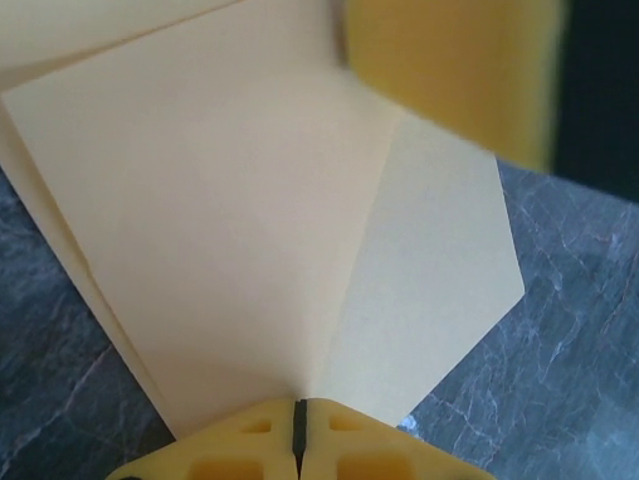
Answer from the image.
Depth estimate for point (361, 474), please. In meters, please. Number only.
0.072
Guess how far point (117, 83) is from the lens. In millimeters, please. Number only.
67
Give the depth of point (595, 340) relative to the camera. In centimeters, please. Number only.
17.1
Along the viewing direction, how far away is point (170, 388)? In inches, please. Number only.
3.1
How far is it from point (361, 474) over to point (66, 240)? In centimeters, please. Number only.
5.4
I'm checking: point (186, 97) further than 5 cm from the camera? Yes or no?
Yes
